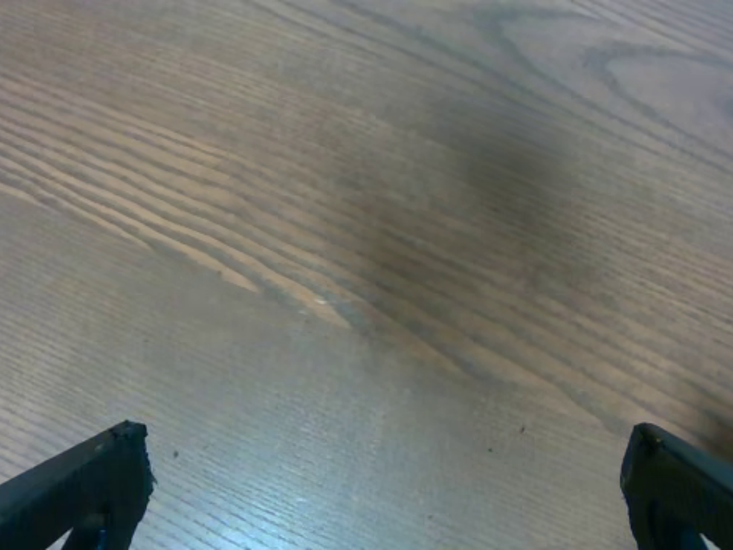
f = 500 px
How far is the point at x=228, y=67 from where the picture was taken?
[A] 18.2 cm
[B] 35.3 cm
B

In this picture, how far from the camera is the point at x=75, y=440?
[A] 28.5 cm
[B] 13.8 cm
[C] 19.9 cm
A

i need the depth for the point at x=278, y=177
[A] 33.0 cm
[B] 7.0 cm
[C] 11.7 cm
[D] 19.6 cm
A

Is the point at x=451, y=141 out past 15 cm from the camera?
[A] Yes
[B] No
A

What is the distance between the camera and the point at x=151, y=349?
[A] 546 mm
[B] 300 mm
B

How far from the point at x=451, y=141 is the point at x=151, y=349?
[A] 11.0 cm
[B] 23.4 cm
B

